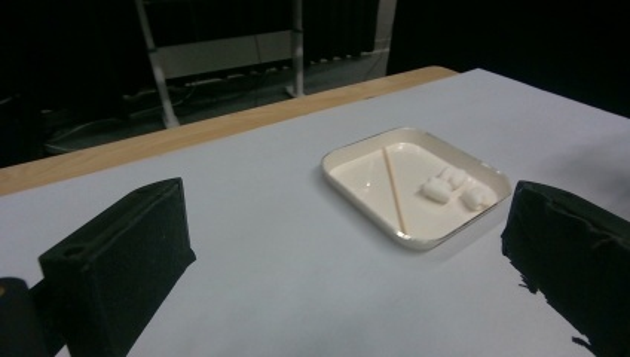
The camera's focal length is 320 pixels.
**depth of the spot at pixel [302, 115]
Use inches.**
19.6

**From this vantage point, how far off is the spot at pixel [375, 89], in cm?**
58.2

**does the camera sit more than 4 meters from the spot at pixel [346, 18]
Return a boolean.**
false

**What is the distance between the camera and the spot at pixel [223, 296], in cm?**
23.1

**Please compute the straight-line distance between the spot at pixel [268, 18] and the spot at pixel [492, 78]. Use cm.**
155.8

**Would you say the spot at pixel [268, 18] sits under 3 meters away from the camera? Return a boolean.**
true

